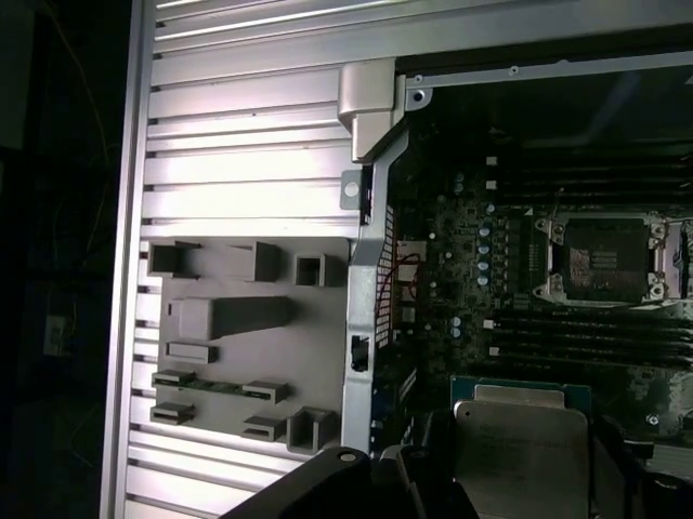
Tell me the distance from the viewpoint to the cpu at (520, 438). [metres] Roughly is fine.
0.12 m from the camera.
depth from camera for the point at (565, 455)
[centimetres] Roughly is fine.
Maybe 12 cm.
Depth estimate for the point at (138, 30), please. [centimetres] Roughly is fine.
Estimated at 47 cm.
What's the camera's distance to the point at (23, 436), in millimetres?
About 1574 mm from the camera.
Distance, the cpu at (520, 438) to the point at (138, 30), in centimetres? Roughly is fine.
They're about 55 cm apart.
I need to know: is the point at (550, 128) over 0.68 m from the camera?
No.
